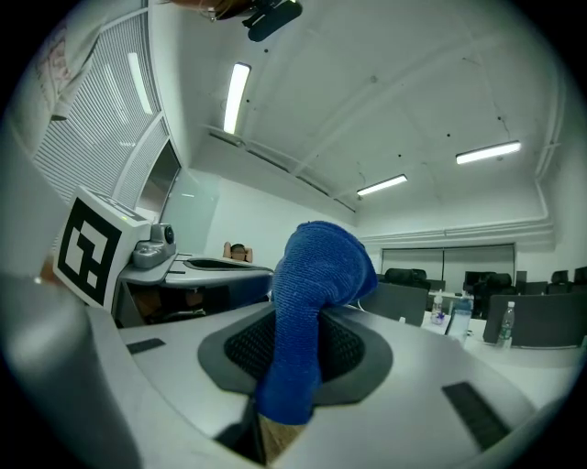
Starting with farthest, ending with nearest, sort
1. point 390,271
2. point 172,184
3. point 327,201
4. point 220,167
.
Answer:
point 327,201
point 220,167
point 172,184
point 390,271

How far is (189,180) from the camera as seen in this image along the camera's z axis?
2133 mm

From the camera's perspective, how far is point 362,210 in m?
4.355

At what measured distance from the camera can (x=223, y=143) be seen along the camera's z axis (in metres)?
2.732

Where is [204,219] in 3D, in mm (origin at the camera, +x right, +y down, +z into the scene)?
(-1708, -280, 2275)

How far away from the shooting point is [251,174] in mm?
2983

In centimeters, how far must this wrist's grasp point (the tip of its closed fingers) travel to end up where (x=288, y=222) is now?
317.6

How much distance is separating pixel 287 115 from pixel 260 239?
8.087 feet

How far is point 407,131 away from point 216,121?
3.652 meters

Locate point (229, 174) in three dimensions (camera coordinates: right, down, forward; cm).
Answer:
(-146.4, -131.9, 272.6)

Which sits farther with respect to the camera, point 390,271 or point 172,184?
point 172,184

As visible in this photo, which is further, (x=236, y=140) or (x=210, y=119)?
(x=236, y=140)

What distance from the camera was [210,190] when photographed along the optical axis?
236.9cm

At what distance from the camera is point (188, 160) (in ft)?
6.994

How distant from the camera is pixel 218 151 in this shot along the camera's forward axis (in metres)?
2.659

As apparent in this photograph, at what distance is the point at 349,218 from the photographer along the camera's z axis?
4.430m

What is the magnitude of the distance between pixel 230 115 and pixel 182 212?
1.783 metres

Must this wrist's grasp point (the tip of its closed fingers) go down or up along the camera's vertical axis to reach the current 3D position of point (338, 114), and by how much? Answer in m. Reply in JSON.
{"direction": "up", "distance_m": 1.991}

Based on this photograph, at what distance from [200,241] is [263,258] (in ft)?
4.236

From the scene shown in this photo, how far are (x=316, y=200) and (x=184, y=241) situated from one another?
3294 mm

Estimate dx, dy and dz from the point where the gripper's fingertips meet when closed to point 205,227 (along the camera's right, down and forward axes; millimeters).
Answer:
(-1666, -180, 2183)

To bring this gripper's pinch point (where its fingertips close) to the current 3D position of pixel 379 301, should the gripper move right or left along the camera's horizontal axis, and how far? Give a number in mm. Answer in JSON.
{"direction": "right", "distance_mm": 590}

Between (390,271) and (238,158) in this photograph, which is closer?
(390,271)

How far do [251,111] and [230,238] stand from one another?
238.6 cm

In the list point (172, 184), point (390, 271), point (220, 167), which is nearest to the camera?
point (390, 271)

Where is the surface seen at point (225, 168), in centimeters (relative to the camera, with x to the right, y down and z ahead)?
(-157.8, -147.3, 269.5)

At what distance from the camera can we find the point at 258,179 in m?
3.043
